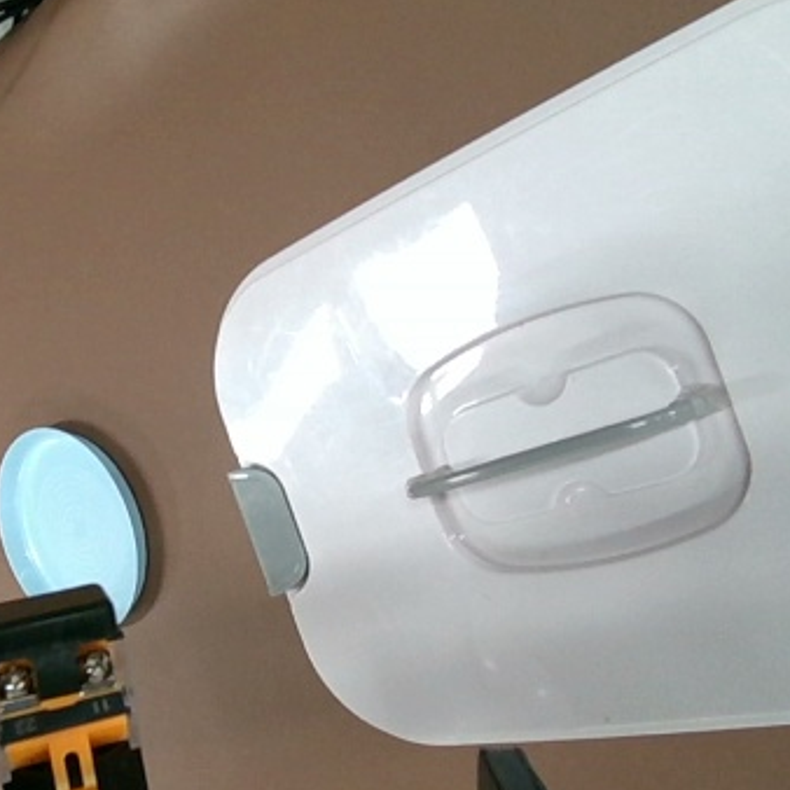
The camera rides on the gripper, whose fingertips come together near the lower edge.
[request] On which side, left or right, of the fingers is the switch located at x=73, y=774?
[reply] left
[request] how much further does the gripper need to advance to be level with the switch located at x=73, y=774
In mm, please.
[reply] 115
